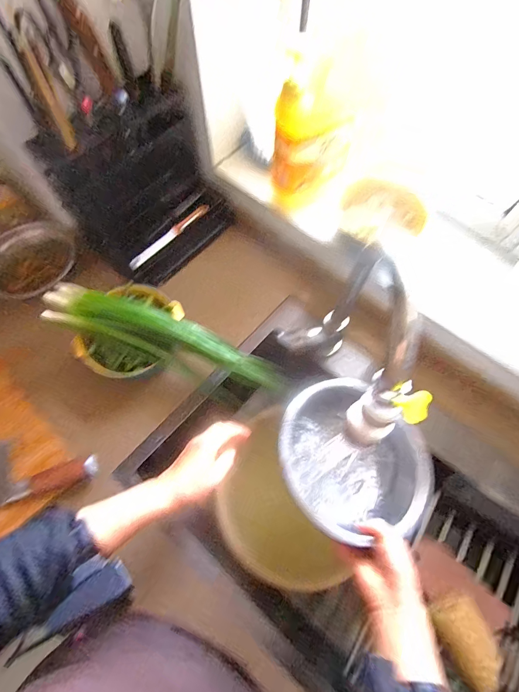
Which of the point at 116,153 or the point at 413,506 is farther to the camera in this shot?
the point at 116,153

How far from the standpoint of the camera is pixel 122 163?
1.890 feet

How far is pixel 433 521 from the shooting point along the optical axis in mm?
575

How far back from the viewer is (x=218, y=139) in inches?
24.59

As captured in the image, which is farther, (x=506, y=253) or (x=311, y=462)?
(x=506, y=253)

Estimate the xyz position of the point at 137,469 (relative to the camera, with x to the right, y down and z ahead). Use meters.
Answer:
(-0.195, 0.196, 0.529)

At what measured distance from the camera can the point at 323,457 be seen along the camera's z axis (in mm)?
511

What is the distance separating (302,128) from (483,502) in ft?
2.194

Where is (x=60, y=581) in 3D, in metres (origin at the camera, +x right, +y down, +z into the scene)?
(-0.181, 0.214, 0.301)

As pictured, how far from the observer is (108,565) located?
0.324m

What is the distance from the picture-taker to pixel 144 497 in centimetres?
36.9

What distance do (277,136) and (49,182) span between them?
378mm

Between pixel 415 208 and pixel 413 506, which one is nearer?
pixel 413 506

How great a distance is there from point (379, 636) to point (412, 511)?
0.162m

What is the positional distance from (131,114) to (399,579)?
0.758 metres

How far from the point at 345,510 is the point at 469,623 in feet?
0.694

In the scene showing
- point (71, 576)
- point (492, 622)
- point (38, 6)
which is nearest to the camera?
point (71, 576)

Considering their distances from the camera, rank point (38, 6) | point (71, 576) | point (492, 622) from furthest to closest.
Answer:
point (492, 622), point (38, 6), point (71, 576)

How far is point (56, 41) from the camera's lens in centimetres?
41.6

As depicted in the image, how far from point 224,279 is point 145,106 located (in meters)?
0.334

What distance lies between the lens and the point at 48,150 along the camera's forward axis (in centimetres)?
49.0

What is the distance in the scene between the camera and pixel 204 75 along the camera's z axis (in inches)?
20.60

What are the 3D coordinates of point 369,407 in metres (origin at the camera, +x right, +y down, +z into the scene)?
(0.108, 0.061, 0.327)
